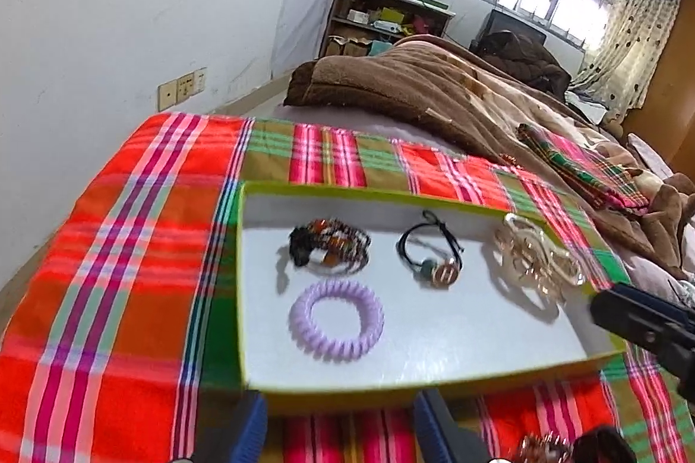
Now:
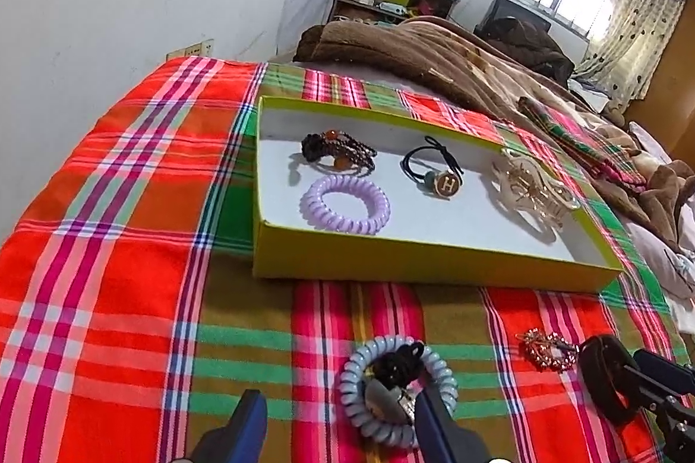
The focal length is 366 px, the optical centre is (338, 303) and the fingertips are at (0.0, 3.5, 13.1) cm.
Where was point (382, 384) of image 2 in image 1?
out of view
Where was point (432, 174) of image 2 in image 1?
[430, 263]
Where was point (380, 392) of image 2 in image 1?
out of view
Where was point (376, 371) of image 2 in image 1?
out of view
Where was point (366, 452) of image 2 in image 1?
out of view
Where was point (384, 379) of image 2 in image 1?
out of view
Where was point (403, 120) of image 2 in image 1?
[399, 197]
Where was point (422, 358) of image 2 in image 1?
out of view
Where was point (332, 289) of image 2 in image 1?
[323, 421]
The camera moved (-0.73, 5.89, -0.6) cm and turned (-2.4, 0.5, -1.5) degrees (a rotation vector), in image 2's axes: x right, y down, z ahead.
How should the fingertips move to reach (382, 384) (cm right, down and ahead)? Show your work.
Match in image 1: out of view, so can't triangulate
Depth ≈ 13.6 cm
Right of the camera = (x − centre x) × depth / focal length = (382 − 338) × 13.6 / 366 = 1.6 cm
Down from the camera = (y − centre y) × depth / focal length = (384 − 303) × 13.6 / 366 = 3.0 cm
Offset = (right, down, depth) − fingertips = (1.6, 3.0, 13.6) − (0.0, 3.5, 13.1) = (1.6, -0.5, 0.5) cm
Between the fingers? maybe
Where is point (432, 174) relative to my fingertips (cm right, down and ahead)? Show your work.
Match in image 1: (430, 263)
Lens distortion: too large to triangulate
Depth ≈ 25.3 cm
Right of the camera ≈ 7.0 cm
Down from the camera ≈ -9.5 cm
Offset = (right, down, depth) − fingertips = (7.0, -9.5, 25.3) − (0.0, 3.5, 13.1) = (7.0, -13.0, 12.2) cm
Between the fingers? no
